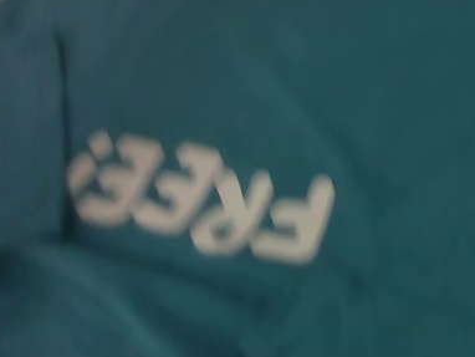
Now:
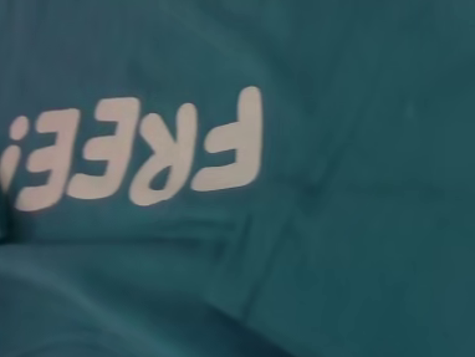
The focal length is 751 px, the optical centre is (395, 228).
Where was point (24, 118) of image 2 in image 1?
[106, 134]
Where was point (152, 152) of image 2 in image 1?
[221, 205]
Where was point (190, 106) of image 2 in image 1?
[265, 173]
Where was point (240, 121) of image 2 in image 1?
[309, 203]
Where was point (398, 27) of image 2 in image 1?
[467, 175]
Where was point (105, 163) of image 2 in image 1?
[173, 201]
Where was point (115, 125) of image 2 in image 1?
[191, 168]
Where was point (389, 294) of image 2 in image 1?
out of view
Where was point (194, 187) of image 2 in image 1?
[254, 251]
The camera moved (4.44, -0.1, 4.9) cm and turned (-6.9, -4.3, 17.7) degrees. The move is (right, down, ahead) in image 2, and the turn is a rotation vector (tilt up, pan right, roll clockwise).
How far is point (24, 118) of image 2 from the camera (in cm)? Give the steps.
Match in image 1: (106, 134)
Lens distortion: too large to triangulate
Estimated depth ~ 41.0 cm
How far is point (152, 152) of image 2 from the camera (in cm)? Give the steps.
Match in image 1: (221, 205)
Lens distortion: small
Without the rotation = (221, 205) rotated by (6.9, 4.3, -17.7) degrees = (265, 161)
Shift in x = 265 - 152 = 113 px
Pixels from centre = 265 - 395 = -130 px
Depth = (focal length * move right - pixels from centre * move ahead) / shift = (751 * 4.44 - (-130) * 4.9) / 113 = (3334.44 - (-637)) / 113 = 3971.44 / 113 = 35.1 cm
